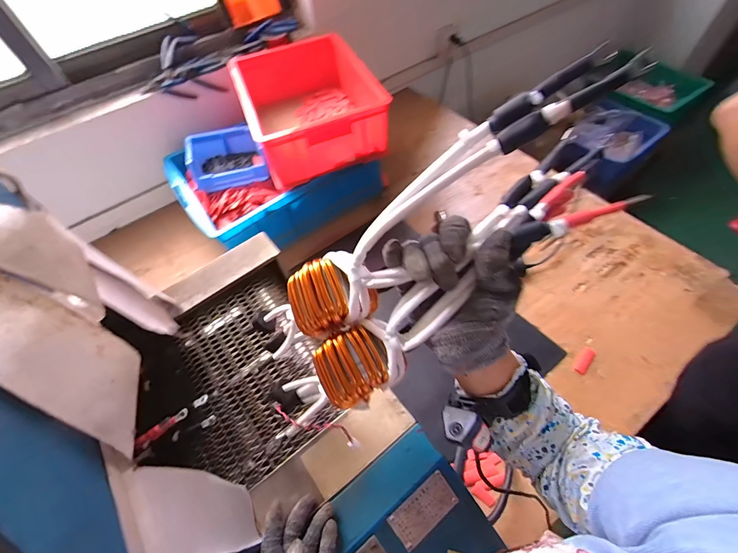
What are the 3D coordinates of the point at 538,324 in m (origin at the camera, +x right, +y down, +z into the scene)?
(0.385, 0.110, 0.761)

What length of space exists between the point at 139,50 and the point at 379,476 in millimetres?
1165

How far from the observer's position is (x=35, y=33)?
2.535ft

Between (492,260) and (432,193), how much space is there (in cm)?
6.8

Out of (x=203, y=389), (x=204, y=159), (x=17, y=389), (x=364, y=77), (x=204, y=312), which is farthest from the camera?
(x=204, y=159)

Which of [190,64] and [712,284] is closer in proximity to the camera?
[712,284]

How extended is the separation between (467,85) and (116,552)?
4.929 ft

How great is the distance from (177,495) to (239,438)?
197mm

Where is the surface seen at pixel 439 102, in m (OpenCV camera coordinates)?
(0.307, -0.757, 1.459)

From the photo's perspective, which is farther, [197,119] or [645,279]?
[197,119]

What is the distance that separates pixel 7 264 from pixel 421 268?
32.4 centimetres

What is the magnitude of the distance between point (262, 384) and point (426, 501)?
0.276 metres

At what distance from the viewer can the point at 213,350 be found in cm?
55.6

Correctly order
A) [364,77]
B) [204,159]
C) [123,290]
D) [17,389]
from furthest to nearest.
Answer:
[204,159]
[364,77]
[123,290]
[17,389]

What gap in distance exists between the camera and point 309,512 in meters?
0.388

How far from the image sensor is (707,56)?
1.765 m

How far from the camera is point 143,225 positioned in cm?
125.1

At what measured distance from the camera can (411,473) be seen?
0.420 m

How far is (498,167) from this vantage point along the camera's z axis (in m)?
1.042

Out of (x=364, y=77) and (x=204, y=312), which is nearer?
(x=204, y=312)

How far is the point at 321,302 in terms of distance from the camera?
0.981ft

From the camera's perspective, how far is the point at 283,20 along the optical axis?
95.9cm

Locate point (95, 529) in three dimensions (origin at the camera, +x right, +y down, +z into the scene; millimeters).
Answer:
(-165, 153, 203)
